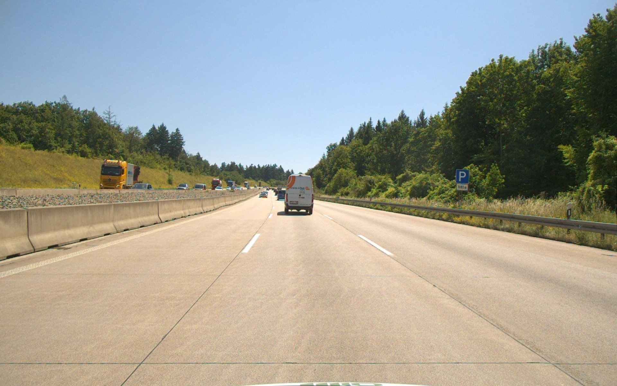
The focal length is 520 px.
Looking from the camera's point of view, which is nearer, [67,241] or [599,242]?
[67,241]

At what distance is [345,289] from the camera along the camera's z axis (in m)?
8.43

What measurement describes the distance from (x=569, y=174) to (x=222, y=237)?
53.1 metres

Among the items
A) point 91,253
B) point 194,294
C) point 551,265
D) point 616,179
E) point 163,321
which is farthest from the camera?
point 616,179

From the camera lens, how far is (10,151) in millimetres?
69386

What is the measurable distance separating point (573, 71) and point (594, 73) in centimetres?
307

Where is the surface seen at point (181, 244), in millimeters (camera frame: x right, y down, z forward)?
(-3819, 1507, 14945)

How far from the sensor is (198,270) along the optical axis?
10.3 metres

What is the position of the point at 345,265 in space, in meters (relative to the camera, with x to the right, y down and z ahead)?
(0.69, 1.54, 11.08)

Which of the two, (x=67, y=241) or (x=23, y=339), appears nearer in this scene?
(x=23, y=339)

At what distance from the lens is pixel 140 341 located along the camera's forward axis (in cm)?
538

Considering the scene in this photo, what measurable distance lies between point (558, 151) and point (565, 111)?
233 inches

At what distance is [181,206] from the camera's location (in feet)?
98.9

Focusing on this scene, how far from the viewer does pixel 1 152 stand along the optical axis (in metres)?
65.9

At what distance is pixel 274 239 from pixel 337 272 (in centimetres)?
678

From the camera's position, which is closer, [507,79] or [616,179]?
[616,179]

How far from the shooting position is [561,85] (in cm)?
5829

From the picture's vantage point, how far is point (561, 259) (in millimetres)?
12542

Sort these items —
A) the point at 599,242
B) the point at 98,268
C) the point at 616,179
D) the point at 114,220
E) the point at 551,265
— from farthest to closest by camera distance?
the point at 616,179
the point at 114,220
the point at 599,242
the point at 551,265
the point at 98,268

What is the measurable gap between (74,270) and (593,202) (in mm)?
22001

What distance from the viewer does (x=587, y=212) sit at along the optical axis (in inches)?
957

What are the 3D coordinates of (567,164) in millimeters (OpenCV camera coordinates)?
(25599, -2439, 52235)

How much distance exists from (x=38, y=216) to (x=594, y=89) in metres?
48.6
